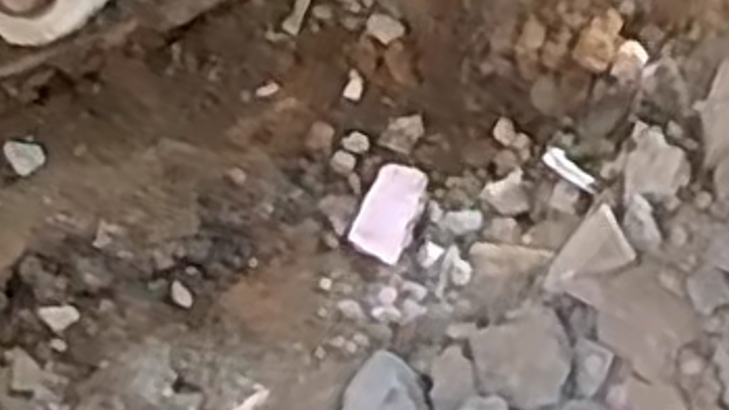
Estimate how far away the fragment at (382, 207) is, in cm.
110.0
